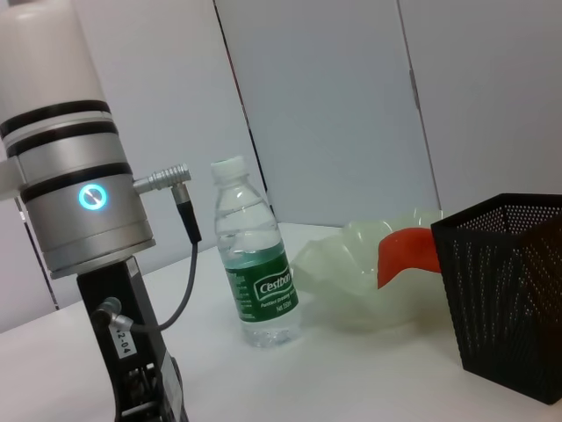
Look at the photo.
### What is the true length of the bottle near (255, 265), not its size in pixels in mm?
176mm

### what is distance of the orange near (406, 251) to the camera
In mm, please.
473mm

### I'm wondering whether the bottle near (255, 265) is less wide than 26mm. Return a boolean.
false

